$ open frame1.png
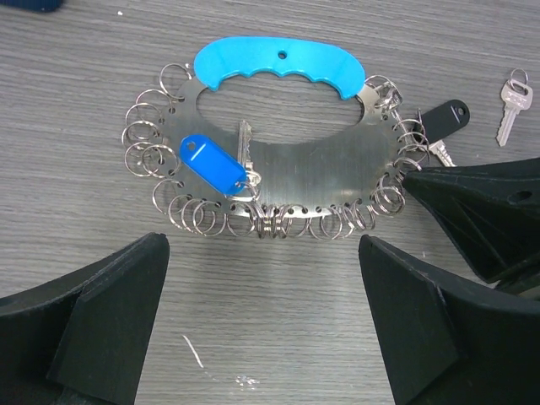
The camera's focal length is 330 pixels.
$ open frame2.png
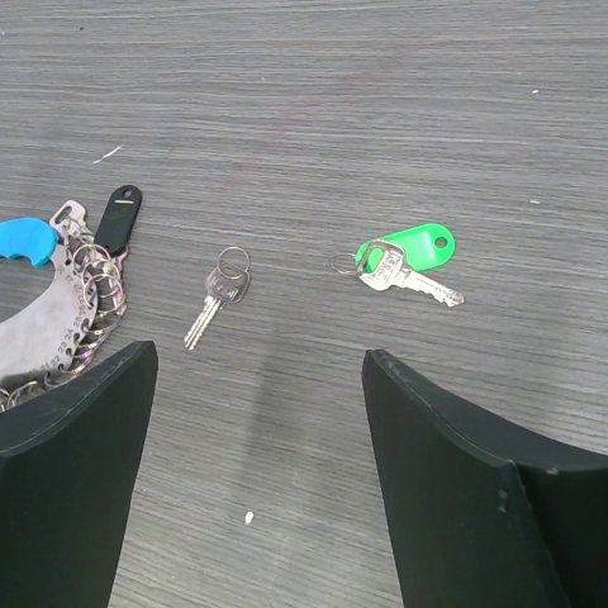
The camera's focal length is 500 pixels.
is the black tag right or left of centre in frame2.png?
Left
